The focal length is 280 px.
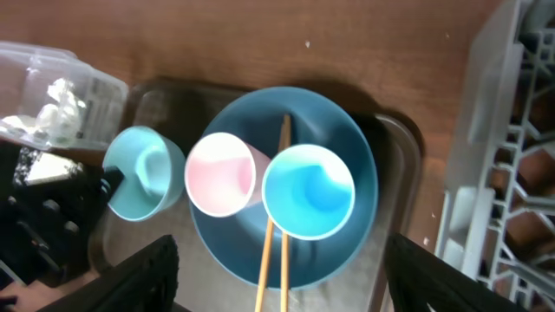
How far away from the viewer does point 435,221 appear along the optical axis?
26.9 centimetres

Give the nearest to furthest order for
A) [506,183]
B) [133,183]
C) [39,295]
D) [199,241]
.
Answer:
1. [506,183]
2. [199,241]
3. [133,183]
4. [39,295]

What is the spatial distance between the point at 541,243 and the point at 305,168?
21.1cm

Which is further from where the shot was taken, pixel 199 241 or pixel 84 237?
pixel 199 241

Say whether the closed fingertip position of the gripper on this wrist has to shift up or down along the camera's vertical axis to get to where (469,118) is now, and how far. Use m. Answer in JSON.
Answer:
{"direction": "up", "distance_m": 0.064}

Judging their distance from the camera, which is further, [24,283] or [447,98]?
[447,98]

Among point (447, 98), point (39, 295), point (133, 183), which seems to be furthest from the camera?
point (39, 295)

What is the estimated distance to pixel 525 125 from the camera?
237mm

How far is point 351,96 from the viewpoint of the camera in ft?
1.029

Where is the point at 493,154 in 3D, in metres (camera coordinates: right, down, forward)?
(0.138, 0.000, 0.176)

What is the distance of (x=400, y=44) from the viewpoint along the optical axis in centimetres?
30.1

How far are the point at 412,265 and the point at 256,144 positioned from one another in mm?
277

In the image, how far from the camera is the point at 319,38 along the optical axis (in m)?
0.337

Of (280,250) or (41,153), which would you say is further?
(41,153)

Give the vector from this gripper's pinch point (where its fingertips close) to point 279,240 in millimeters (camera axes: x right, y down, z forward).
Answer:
(5, 61, 221)

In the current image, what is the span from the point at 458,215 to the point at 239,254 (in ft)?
0.694

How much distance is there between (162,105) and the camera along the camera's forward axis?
16.21 inches

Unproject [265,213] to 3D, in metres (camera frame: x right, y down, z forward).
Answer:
(-0.011, 0.069, 0.332)

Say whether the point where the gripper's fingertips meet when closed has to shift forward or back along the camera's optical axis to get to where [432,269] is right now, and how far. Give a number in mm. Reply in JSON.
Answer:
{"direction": "back", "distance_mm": 27}

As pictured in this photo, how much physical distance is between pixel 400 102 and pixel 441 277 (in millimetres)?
261

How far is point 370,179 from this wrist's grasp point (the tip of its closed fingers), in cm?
17.9

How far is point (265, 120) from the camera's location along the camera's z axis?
331mm

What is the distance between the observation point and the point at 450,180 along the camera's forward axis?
9.72 inches

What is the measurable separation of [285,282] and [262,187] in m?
0.094

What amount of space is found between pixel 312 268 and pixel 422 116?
18.9cm

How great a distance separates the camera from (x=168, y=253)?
87 millimetres

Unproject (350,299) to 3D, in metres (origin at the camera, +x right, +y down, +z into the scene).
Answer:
(0.078, 0.149, 0.288)
